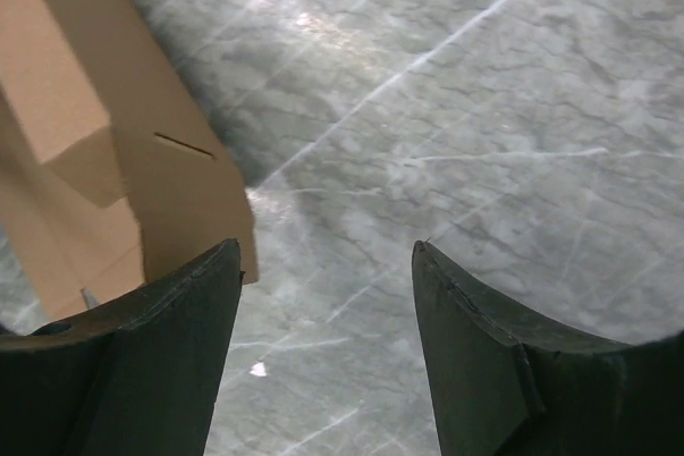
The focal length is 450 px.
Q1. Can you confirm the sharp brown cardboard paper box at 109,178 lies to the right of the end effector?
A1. Nope

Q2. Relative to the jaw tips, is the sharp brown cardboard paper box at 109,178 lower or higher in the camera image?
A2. The sharp brown cardboard paper box at 109,178 is higher in the camera image.

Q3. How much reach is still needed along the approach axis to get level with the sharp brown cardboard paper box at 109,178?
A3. That'd be 1.2cm.

